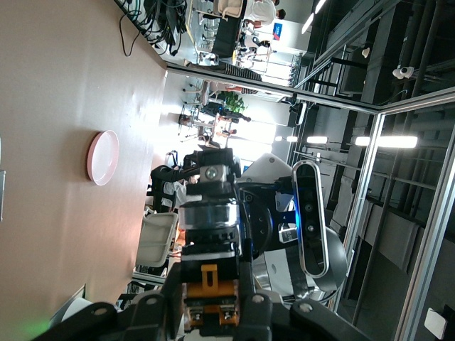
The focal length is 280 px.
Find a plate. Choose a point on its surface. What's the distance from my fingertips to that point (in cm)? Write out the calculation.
Where the fingertips would meet: pixel (212, 277), depth ≈ 16.4 cm
Plate: pixel (103, 152), depth ≈ 83.9 cm
Ahead = object depth − fingertip depth = 83.9 − 16.4 = 67.5 cm
Right of the fingertips ≈ -37.6 cm
Down from the fingertips ≈ -12.7 cm
Total distance = √(ahead² + right² + down²) = √(67.5² + (-37.6)² + (-12.7)²) = 78.3 cm
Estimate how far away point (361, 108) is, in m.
1.469
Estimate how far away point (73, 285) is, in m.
0.861
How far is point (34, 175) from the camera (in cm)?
58.7
